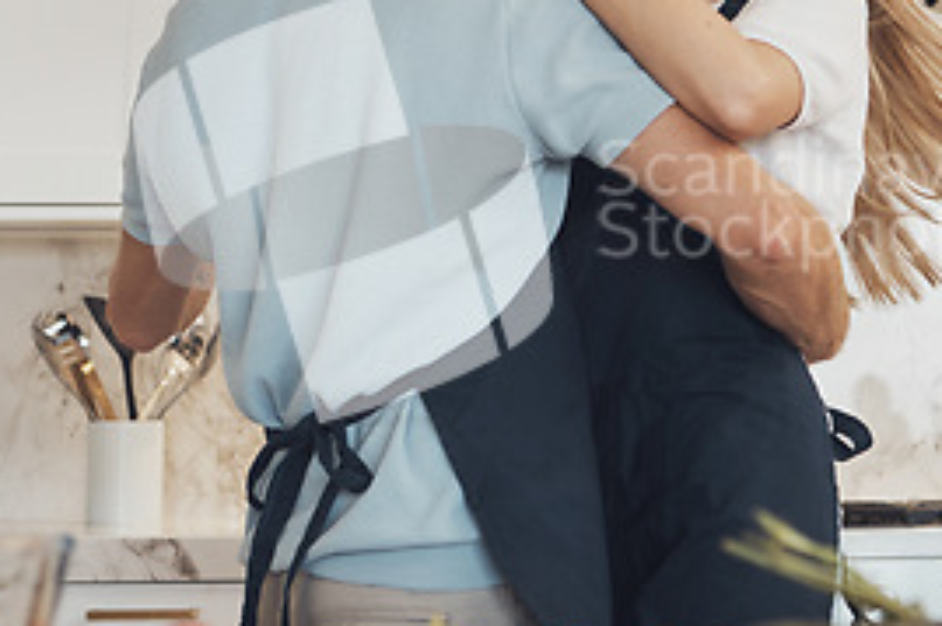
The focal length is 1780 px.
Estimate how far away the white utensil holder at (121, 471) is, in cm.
264.5
